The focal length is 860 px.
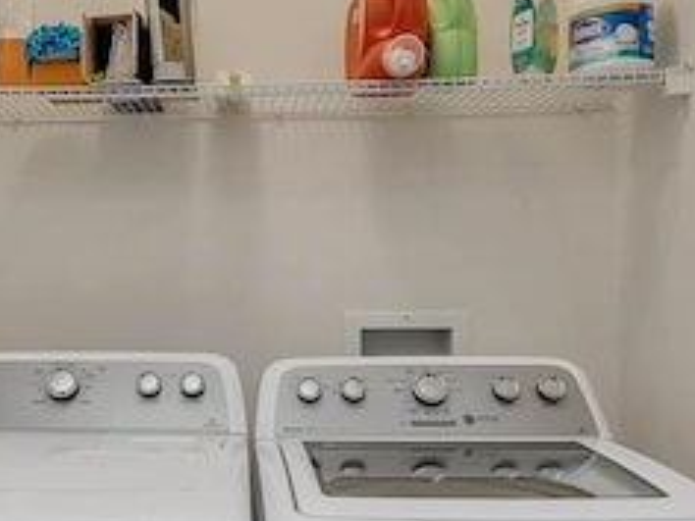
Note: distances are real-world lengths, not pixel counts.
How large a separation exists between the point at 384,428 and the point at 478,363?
0.26 m

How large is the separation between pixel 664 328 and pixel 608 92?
57cm

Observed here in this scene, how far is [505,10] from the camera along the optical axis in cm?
234

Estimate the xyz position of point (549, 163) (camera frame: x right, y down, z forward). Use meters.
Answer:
(0.48, -0.23, 2.32)

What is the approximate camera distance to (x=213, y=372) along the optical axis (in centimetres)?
185

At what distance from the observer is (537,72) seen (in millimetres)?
2077

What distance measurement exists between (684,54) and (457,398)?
0.85m

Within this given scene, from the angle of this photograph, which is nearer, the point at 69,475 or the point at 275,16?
the point at 69,475

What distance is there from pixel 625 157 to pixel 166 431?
1.31 meters

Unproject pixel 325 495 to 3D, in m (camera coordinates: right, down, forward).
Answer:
(-0.04, 0.37, 1.33)

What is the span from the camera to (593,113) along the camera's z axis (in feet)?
7.65

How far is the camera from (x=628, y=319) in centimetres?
225

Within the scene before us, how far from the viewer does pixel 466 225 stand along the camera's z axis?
7.51 ft

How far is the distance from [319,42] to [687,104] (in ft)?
2.77

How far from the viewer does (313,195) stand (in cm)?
225

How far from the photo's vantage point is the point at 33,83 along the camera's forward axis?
194cm

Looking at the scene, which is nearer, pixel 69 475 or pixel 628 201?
pixel 69 475

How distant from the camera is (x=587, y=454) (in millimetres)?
1734

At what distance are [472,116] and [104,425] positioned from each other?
1.20 metres

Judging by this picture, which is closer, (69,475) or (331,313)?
(69,475)

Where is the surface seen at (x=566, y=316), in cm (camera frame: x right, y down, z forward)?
(53, 15, 230)
